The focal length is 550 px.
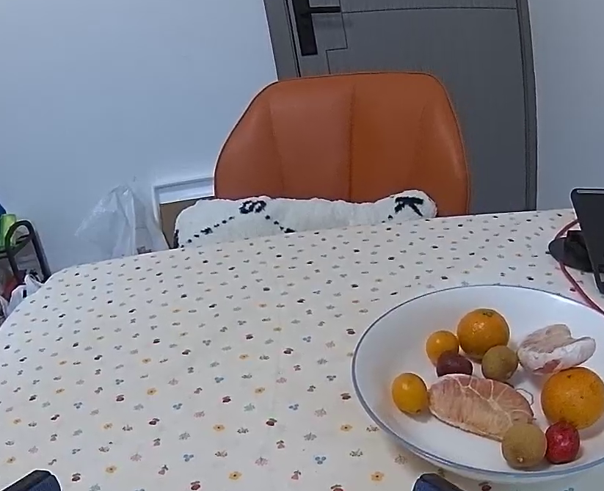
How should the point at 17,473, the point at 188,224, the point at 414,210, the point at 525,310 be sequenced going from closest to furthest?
the point at 17,473, the point at 525,310, the point at 414,210, the point at 188,224

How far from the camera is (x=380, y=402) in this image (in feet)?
1.088

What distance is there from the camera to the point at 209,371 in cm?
43.2

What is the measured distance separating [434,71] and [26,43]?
1.408 meters

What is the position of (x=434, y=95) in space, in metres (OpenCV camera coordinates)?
(0.226, -0.259, 0.891)

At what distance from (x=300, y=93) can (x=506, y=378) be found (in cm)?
78.5

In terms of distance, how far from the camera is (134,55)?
173.8 cm

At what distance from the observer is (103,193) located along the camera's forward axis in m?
1.914

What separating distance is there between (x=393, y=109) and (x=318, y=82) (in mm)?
175

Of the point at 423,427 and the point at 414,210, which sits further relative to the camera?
the point at 414,210

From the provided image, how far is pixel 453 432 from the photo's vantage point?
0.326 metres

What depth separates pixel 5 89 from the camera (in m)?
1.747

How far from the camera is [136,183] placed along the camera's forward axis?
1904mm

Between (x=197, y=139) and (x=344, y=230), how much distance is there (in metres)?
1.296

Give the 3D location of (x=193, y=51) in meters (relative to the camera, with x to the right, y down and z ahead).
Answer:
(-0.343, -0.663, 1.748)

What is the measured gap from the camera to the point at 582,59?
4.569 feet

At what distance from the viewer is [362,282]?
545 mm

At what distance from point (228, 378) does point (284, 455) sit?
10.4cm

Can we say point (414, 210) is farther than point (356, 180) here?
No

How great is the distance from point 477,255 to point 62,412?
434mm

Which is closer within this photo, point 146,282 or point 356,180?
point 146,282

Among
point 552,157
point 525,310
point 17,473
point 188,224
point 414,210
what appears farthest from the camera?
point 552,157

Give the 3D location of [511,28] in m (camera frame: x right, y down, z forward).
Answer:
(0.734, -0.774, 1.716)
